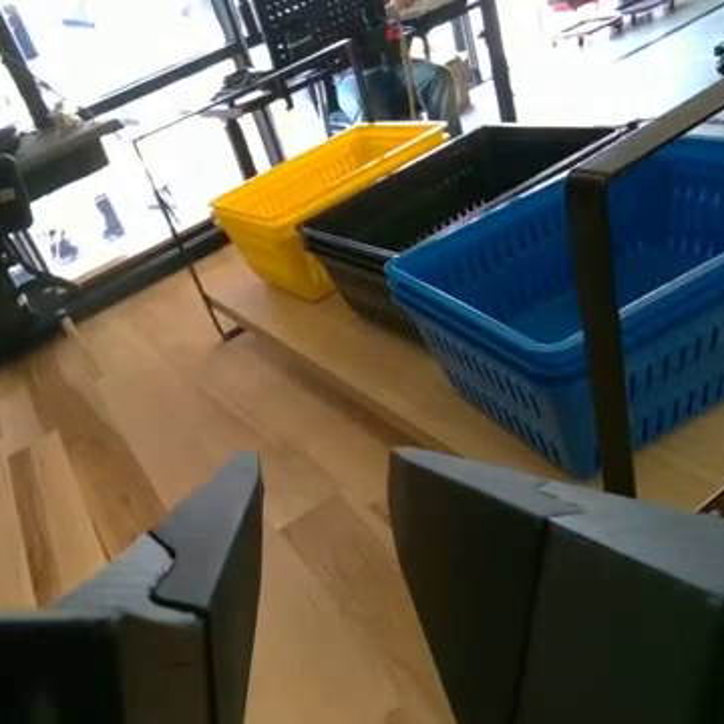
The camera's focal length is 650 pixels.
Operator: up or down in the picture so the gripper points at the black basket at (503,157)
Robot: up
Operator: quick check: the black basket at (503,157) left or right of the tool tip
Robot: right
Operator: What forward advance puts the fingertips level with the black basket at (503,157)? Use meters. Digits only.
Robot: 0.353
